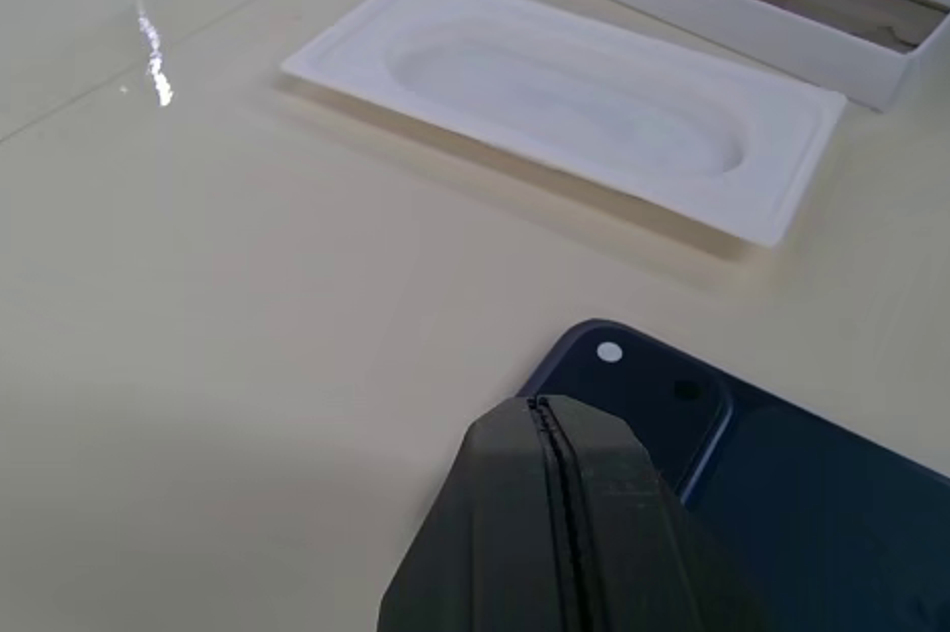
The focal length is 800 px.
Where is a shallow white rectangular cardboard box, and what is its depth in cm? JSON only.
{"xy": [714, 138], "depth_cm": 26.2}
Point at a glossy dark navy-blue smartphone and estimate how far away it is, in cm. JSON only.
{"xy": [942, 622], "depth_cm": 15.6}
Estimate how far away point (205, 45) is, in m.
0.283
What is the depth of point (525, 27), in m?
0.295
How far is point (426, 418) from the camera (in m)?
0.187
